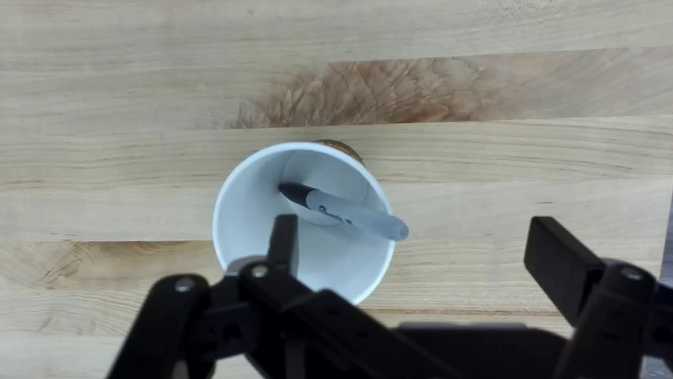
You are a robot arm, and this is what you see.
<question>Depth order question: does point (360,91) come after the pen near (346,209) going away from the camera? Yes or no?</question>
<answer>yes</answer>
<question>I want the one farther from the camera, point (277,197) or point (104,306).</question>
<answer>point (104,306)</answer>
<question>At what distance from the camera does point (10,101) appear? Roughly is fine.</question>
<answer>approx. 12 inches</answer>
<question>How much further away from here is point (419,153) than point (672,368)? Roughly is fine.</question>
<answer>approx. 7 inches</answer>
